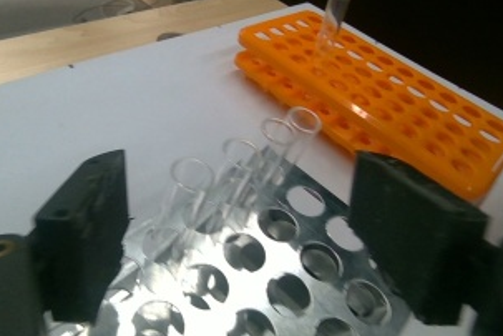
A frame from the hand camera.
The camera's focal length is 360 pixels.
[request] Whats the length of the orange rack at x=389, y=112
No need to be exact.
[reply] 241 mm.
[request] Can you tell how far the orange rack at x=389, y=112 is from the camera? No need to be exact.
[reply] 293 mm.
